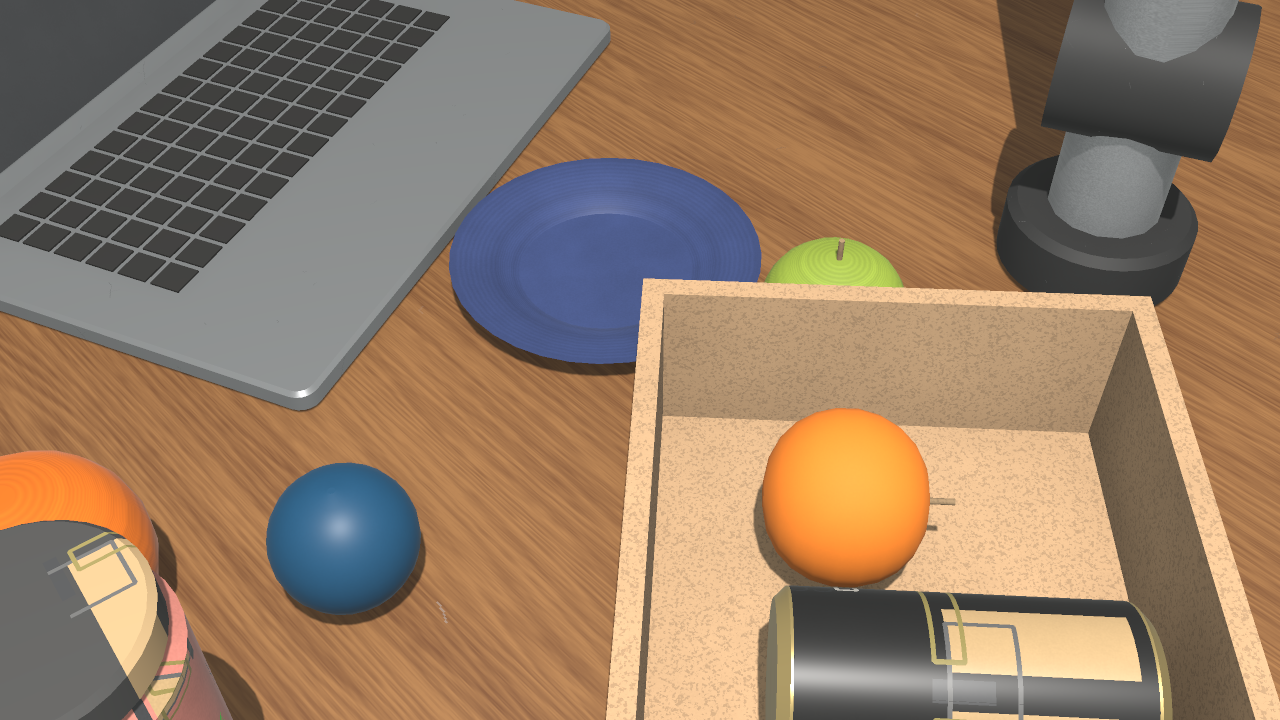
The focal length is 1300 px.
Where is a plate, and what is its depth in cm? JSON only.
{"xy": [593, 253], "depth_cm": 63.9}
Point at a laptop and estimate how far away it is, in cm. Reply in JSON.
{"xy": [257, 167], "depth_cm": 67.5}
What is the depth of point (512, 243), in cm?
63.9
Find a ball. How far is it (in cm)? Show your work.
Pixel: (343, 538)
Endpoints: (266, 539), (420, 539)
Size in pixels = 420 − 266 = 154 px
True size ≈ 5.5 cm
Distance from the camera = focal length × true size ÷ size in pixels = 1300 × 5.5 ÷ 154 = 46.4 cm
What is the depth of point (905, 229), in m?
0.657
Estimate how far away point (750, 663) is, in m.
0.479
